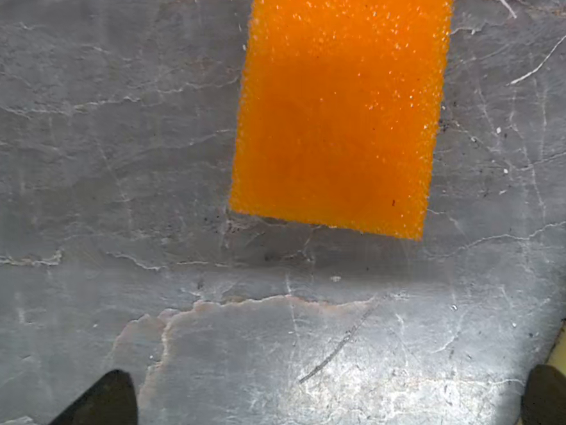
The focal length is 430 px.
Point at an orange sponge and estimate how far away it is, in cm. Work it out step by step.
Position in the image: (348, 47)
Edges: (248, 37), (446, 63)
Size in the image = sqrt((446 - 248)**2 + (63 - 37)**2) = 200 px
Physical size ~ 6.8 cm
Distance from the camera = focal length * physical size / size in the image = 430 * 6.8 / 200 = 14.6 cm
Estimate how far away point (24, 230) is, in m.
0.172
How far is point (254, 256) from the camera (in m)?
0.167
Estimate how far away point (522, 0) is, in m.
0.165
